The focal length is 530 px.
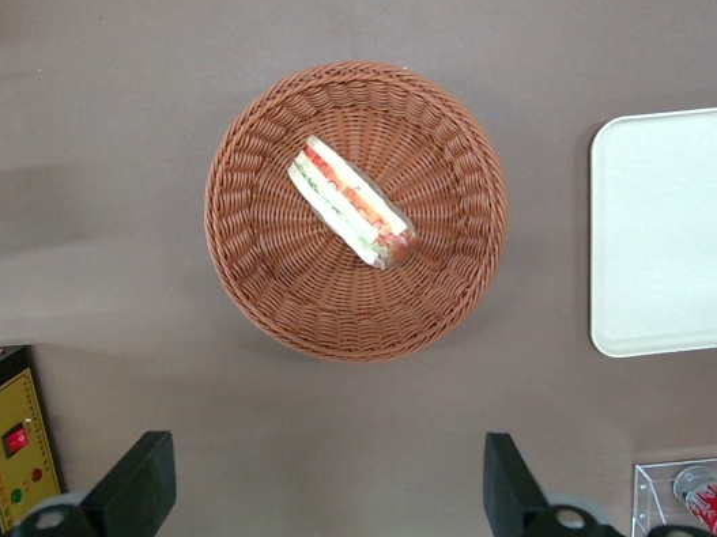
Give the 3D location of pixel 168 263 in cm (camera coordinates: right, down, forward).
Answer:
(-20.8, -0.6, 58.1)

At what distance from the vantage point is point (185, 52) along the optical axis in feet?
1.743

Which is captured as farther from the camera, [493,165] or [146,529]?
[493,165]

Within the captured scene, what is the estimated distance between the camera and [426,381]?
609mm

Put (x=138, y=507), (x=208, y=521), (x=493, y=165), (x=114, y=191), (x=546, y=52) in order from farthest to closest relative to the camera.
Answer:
1. (x=208, y=521)
2. (x=114, y=191)
3. (x=546, y=52)
4. (x=493, y=165)
5. (x=138, y=507)

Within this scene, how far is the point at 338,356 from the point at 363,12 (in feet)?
1.135

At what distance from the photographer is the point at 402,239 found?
0.442 m

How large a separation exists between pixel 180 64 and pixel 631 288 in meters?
0.538

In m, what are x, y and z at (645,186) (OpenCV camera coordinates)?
(0.308, -0.087, 0.555)

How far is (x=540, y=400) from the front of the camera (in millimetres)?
614

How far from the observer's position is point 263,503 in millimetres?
648

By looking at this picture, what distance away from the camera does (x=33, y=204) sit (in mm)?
568

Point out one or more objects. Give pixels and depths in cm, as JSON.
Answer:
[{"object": "basket", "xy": [252, 286], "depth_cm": 54.6}, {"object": "sandwich", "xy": [350, 200], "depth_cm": 46.9}, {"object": "black control box", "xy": [0, 441], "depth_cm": 53.9}, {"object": "tray", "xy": [697, 223], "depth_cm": 56.4}]

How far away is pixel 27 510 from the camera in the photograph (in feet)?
1.866

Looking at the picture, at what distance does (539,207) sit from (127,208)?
0.441 m

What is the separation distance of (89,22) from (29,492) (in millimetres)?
496

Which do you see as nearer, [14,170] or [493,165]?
[493,165]

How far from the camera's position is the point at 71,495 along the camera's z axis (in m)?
0.647
